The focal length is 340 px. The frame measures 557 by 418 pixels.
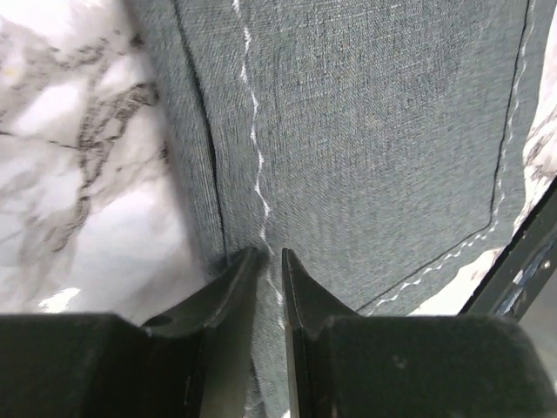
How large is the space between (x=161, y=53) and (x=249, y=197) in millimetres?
62

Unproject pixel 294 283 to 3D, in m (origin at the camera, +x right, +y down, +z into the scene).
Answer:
(0.004, 0.021, 0.100)

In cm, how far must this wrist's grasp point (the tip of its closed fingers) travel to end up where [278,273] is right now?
1.9

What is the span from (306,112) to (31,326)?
0.13 metres

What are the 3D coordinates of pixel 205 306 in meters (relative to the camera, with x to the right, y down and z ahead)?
(-0.018, 0.023, 0.083)

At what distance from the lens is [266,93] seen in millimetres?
133

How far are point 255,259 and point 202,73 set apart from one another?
7.8 centimetres

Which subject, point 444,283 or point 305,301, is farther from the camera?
point 444,283

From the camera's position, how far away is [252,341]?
0.17 meters

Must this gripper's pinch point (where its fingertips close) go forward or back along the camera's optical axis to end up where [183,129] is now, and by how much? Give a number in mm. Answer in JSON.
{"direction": "back", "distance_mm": 31}

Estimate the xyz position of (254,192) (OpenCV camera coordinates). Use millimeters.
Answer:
(-11, -9, 143)

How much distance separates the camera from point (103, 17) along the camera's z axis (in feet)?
0.32

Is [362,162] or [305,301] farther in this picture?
[362,162]

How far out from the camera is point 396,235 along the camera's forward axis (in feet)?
0.68

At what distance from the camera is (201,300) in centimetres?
8.9

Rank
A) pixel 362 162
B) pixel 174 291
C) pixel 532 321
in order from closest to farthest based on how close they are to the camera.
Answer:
pixel 174 291
pixel 362 162
pixel 532 321

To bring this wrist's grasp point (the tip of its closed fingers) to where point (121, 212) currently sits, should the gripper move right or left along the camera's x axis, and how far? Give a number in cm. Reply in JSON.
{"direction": "left", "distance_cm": 5.0}

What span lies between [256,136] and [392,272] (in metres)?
0.13

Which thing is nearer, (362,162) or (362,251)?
(362,162)

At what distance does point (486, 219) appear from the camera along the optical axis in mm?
259

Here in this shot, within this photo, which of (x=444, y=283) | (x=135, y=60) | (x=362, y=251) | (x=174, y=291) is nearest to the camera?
(x=135, y=60)

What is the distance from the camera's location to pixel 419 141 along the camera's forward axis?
0.628ft

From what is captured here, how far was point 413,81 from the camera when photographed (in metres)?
0.17

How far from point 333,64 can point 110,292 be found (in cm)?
12.9

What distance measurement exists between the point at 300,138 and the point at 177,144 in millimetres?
54

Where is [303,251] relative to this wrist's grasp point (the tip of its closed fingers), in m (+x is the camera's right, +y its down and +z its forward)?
(0.018, 0.000, 0.021)

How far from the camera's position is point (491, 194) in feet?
0.82
